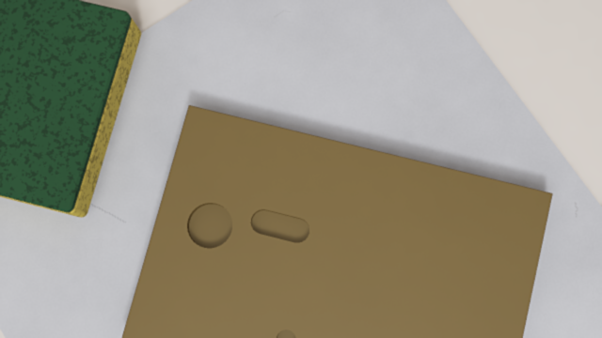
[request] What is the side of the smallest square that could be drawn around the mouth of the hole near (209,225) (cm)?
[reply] 2.3
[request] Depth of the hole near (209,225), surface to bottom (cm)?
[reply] 0.5
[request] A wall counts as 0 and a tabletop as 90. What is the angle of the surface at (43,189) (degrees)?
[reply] 90
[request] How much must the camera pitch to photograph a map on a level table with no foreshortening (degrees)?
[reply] 10
